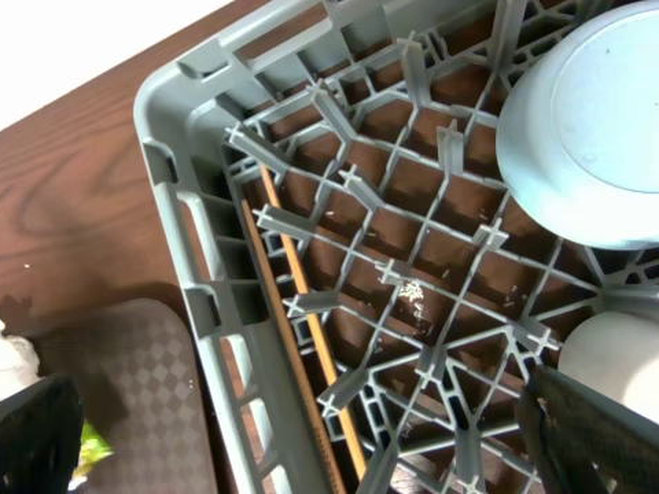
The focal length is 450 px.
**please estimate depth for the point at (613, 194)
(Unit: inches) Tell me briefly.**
Maybe 7.8 inches.

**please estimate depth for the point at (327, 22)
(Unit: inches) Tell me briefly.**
Maybe 10.6 inches.

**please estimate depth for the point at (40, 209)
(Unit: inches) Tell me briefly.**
Maybe 16.2 inches.

